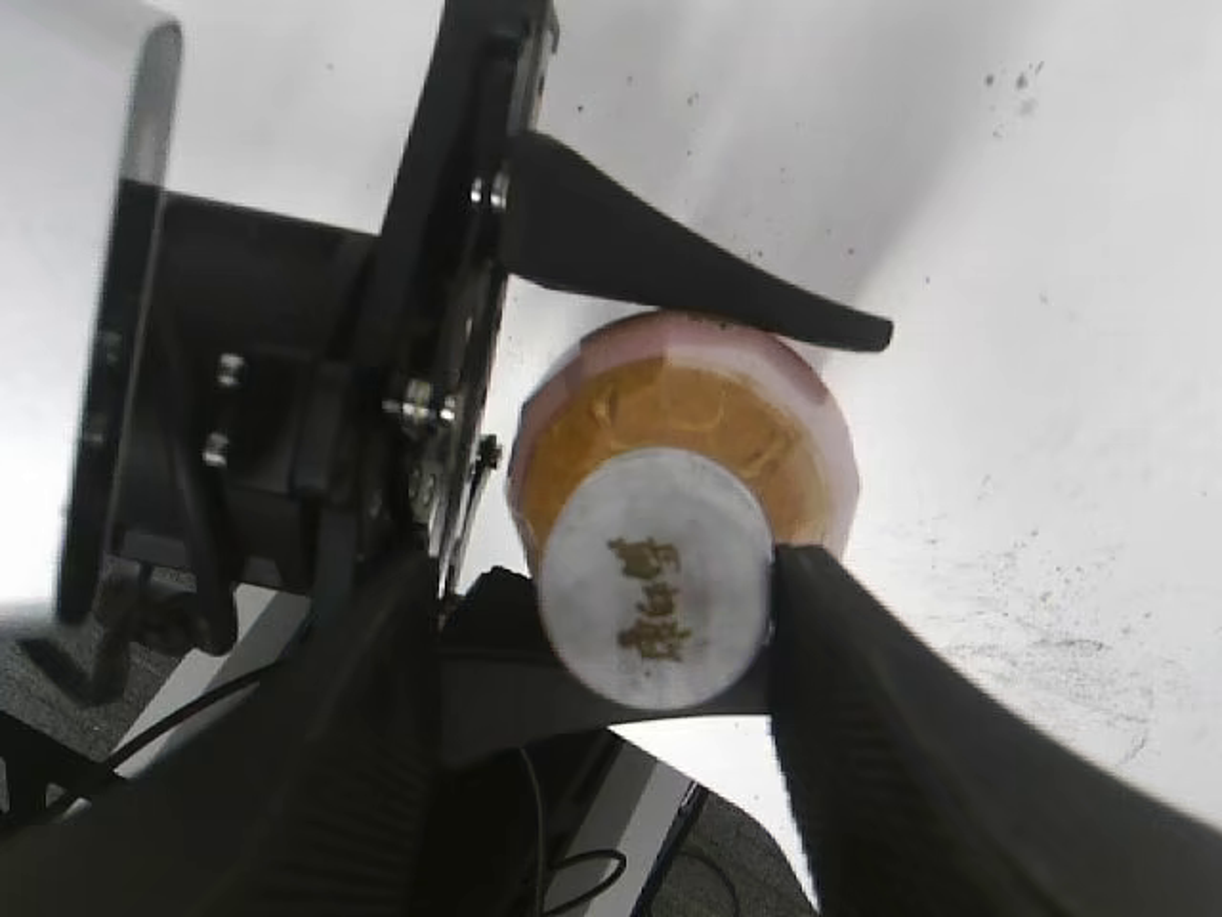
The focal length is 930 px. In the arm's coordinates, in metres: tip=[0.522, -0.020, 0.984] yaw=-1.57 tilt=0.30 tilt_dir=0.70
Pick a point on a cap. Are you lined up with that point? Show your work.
Cap: at (653, 583)
Going straight down, the gripper lands at: (606, 619)
Offset right in the picture ≈ 0.007 m
Offset up in the picture ≈ 0.008 m
Picture right, in the arm's axes = (cos(yaw), sin(yaw)) = (cos(-1.57), sin(-1.57)) = (0.001, -1.000)
Picture up, in the arm's axes = (-sin(yaw), cos(yaw)) = (1.000, 0.001)
Move = offset right × picture right + offset up × picture up = 0.007 × (0.001, -1.000) + 0.008 × (1.000, 0.001) = (0.008, -0.007) m
Goal = tip + move = (0.522, -0.020) + (0.008, -0.007) = (0.530, -0.027) m
Distance to move = √(0.008² + (-0.007)²) = 0.011 m
Lined up (within 0.02 m)? 0.011 < 0.02, so yes
